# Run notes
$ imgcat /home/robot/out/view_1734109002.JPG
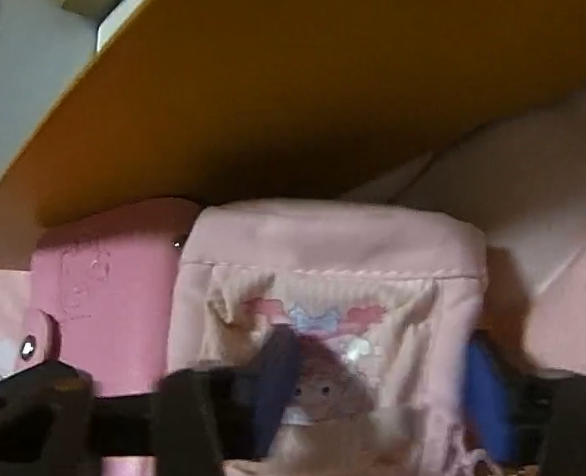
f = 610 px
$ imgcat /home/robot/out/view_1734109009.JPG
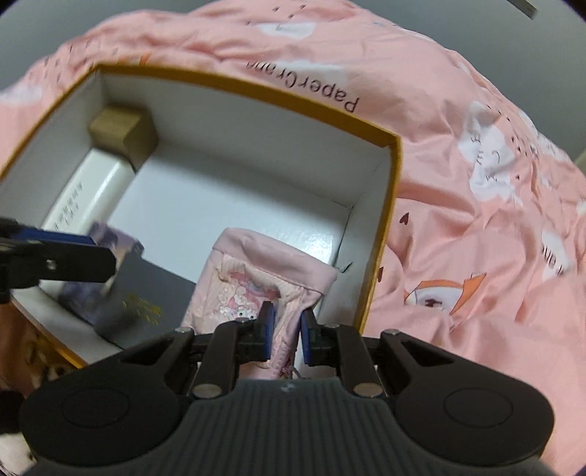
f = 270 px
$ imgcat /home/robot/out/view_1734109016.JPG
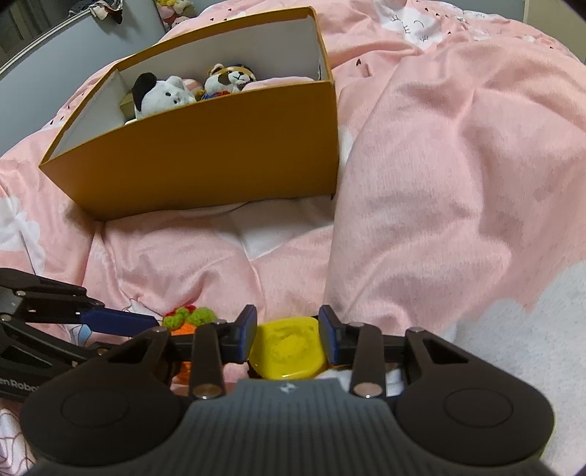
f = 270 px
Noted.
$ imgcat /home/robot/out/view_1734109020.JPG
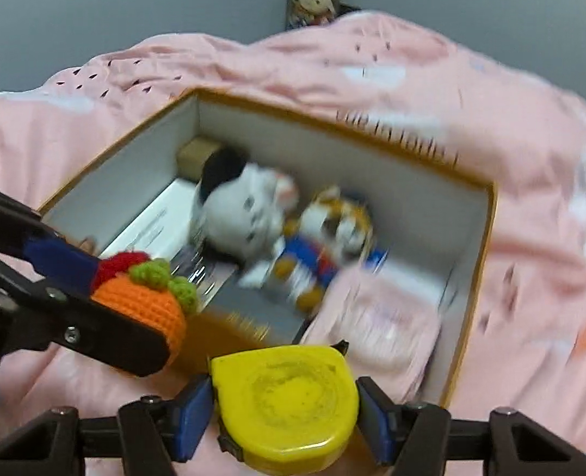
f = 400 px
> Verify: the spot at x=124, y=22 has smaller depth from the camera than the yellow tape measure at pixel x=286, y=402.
no
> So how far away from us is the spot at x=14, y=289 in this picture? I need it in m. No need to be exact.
0.10 meters
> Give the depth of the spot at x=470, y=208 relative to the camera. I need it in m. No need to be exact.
0.33 meters
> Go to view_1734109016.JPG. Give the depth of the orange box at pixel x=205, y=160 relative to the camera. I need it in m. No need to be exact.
0.21 meters
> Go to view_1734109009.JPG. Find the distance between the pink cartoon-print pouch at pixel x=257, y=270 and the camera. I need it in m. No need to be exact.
0.16 meters
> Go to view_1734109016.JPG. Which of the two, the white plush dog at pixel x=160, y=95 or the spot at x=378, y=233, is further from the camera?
the white plush dog at pixel x=160, y=95
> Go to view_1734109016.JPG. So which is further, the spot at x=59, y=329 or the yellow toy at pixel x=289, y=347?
the spot at x=59, y=329
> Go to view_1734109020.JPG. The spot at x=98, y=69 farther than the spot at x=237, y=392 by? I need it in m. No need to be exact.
0.49 meters
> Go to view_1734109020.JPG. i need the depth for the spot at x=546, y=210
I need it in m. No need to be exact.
0.42 meters
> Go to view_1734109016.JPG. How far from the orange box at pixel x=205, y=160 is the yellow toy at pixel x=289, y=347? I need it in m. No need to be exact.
0.16 meters
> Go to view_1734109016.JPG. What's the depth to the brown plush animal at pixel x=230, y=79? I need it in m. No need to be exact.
0.28 meters
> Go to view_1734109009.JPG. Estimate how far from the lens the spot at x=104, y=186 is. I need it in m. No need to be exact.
0.23 meters
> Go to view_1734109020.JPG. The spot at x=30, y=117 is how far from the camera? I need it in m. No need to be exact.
0.37 meters
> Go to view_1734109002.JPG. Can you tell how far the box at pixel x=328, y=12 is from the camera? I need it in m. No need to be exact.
0.12 meters
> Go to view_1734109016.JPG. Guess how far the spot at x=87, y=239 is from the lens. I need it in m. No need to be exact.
0.25 meters
